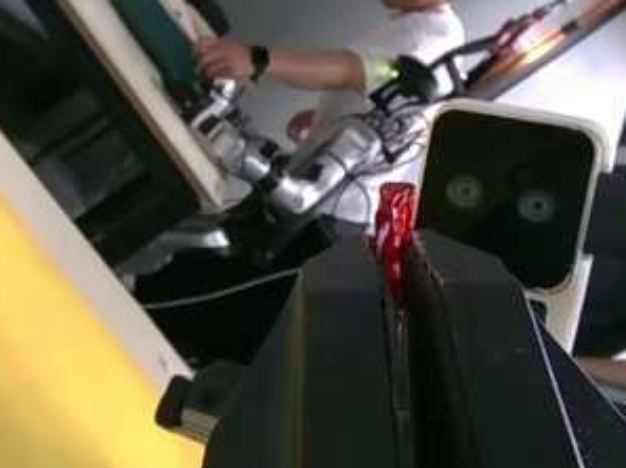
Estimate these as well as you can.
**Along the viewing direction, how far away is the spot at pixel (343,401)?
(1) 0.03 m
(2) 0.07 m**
2

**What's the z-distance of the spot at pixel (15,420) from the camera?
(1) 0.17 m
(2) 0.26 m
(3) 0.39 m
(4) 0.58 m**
3

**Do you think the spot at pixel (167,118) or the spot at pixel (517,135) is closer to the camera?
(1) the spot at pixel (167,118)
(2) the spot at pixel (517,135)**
2

